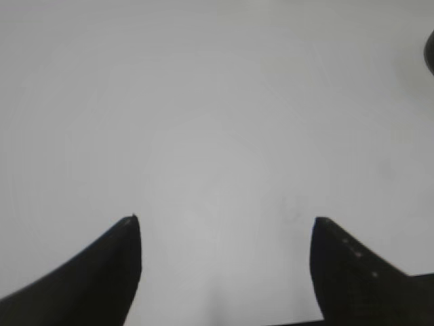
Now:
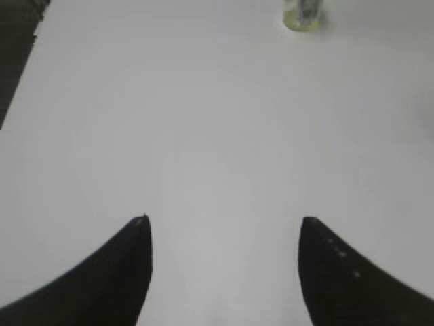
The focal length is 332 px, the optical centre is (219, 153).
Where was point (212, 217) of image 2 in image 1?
[197, 200]
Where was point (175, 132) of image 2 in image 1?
[151, 115]
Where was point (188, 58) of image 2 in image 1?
[158, 33]
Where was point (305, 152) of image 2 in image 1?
[287, 124]
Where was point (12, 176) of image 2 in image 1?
out of view
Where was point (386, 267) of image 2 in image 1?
[375, 234]
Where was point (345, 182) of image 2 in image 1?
[329, 151]
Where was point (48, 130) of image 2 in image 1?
[17, 123]
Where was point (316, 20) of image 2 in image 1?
out of view
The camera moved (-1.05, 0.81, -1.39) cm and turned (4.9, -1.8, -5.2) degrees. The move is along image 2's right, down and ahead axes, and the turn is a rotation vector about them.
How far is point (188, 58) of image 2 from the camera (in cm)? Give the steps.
Match in image 1: (158, 33)
Lens distortion: small
Corrected for the turn = (158, 33) rotated by (-4.9, 1.8, 5.2) degrees = (180, 60)
Parallax in x = 180 - 188 = -8 px, too small to triangulate
Estimated depth: about 47.6 cm
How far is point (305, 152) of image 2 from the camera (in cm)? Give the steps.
Match in image 1: (287, 124)
Lens distortion: small
Corrected for the turn = (287, 124) rotated by (-4.9, 1.8, 5.2) degrees = (299, 159)
Parallax in y = 159 - 152 = 7 px, too small to triangulate
Estimated depth: about 38.2 cm
